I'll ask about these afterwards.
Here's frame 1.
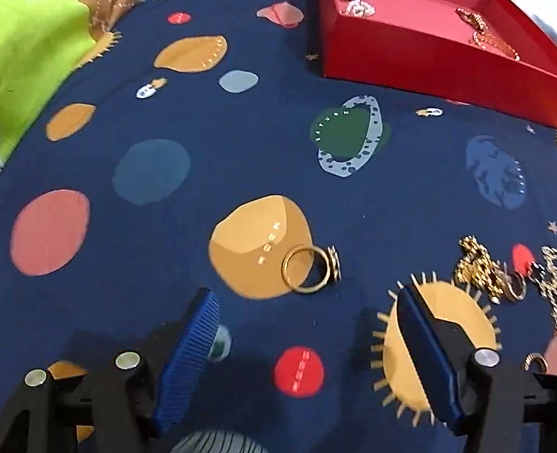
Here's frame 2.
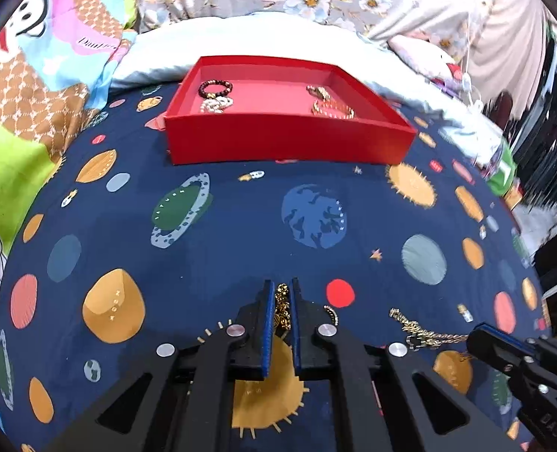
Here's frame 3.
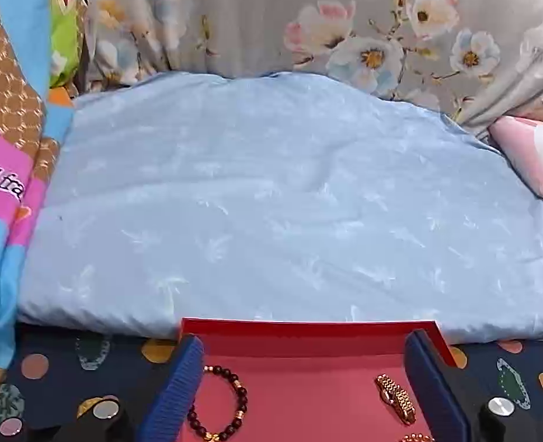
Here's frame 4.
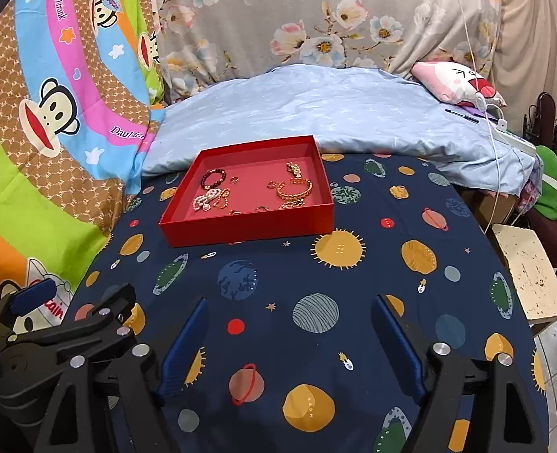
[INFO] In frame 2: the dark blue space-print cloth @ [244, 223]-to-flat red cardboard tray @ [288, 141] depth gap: 2.8 cm
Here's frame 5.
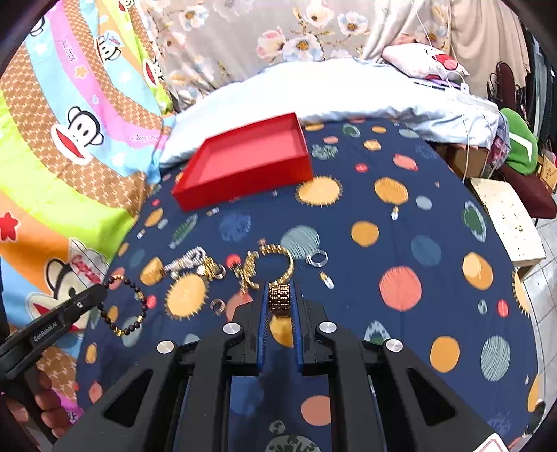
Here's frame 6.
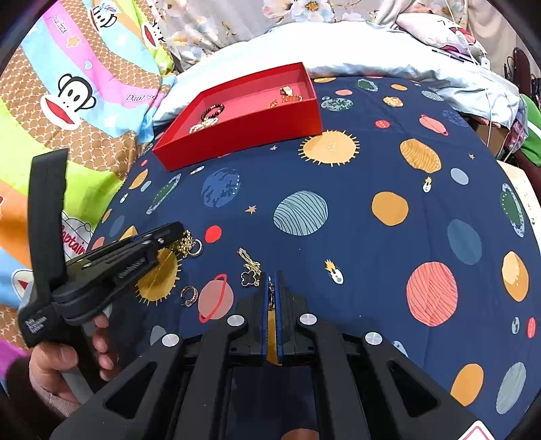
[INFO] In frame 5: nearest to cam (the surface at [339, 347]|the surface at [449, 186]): the surface at [339, 347]
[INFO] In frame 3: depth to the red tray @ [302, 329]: 29.8 cm
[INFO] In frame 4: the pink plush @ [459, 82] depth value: 67.4 cm
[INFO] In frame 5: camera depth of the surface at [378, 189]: 28.4 cm
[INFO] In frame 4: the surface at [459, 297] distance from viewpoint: 22.3 cm
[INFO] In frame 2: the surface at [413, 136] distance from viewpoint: 19.5 cm
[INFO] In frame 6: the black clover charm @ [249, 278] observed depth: 16.5 cm
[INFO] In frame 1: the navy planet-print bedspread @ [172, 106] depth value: 18.7 cm
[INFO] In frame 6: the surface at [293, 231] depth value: 17.7 cm
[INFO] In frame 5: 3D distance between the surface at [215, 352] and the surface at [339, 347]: 4.4 cm
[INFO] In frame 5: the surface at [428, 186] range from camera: 26.3 cm
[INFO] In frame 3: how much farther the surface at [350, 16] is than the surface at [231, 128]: 14.4 cm
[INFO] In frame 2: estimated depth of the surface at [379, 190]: 20.1 cm
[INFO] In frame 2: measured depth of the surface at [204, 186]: 17.3 cm
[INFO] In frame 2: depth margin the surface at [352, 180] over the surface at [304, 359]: 13.6 cm
